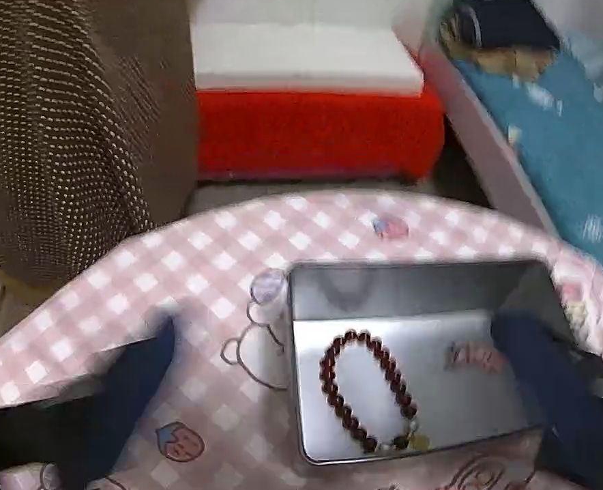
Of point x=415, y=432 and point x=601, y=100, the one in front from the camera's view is point x=415, y=432.
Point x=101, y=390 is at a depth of 3.1in.
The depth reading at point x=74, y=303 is 9.6in.
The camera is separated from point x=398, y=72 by 40.3in.
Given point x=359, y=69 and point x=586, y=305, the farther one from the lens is point x=359, y=69.
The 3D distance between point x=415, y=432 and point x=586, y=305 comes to 6.8in.
